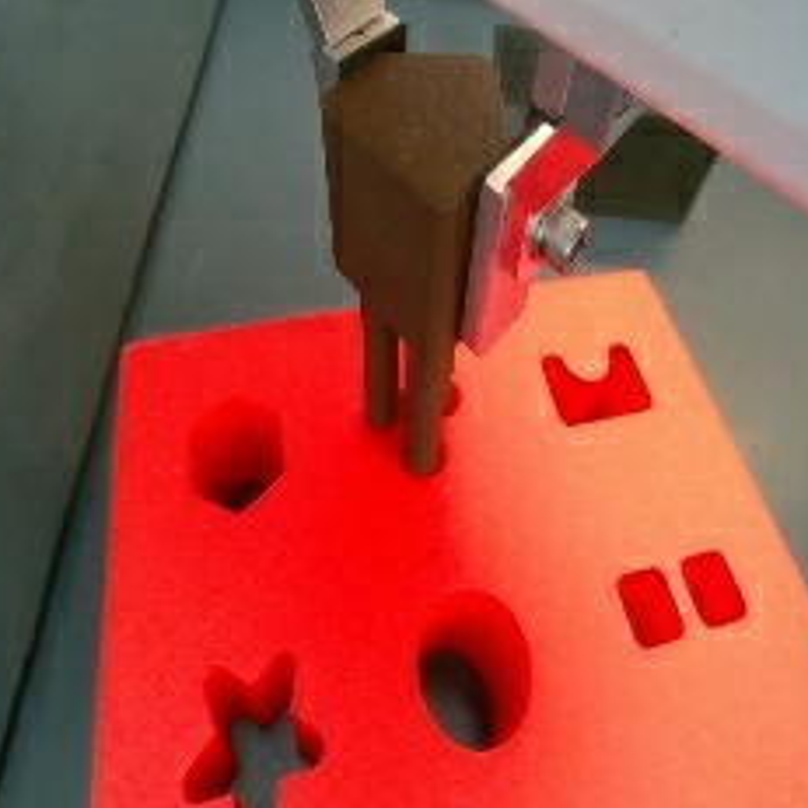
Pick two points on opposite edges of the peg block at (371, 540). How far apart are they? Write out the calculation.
Actual size ≈ 23.0 cm
Endpoints: (113, 540), (781, 540)
Size in pixels = 781 - 113 = 668 px
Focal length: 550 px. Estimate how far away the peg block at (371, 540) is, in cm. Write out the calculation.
Distance = focal length * actual size / size in pixels = 550 * 23.0 / 668 = 18.9 cm
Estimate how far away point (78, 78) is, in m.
0.285
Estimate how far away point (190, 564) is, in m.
0.173
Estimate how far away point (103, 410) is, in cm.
25.1
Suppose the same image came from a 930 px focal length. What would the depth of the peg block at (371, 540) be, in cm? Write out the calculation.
Distance = focal length * actual size / size in pixels = 930 * 23.0 / 668 = 32.0 cm
